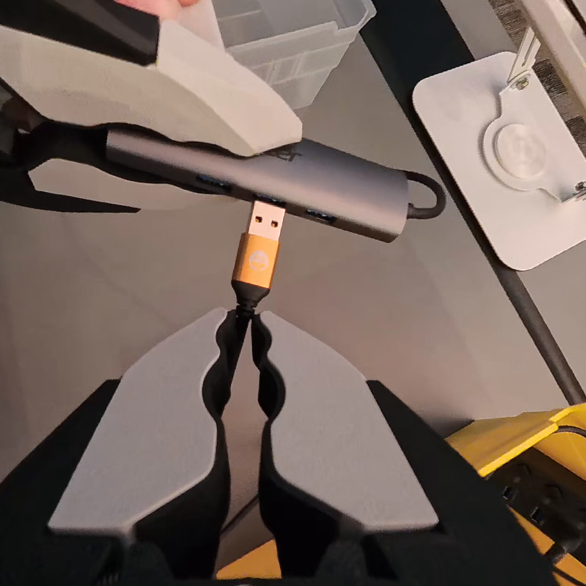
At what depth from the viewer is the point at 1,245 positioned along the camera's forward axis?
29.1 centimetres

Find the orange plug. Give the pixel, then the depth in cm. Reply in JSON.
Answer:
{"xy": [258, 259], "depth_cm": 14.2}

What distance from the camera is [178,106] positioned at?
11.6 cm

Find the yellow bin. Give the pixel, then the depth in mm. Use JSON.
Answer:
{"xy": [572, 441], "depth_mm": 298}

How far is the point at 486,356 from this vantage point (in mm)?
395

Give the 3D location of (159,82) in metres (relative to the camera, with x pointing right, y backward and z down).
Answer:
(-0.037, -0.108, -0.055)

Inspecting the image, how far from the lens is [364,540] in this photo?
0.060 metres

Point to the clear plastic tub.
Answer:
(293, 0)

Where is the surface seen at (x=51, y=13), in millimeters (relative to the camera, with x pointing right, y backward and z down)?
(-55, -90, -61)

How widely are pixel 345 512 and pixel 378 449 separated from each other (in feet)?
0.054

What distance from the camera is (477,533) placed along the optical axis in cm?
6.3

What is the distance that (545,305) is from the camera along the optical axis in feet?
1.416

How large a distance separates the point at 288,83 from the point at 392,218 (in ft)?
0.813

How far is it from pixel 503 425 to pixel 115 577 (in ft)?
1.098

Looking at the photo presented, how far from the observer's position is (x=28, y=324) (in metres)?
0.281

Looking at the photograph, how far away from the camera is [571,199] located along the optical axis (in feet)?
1.525
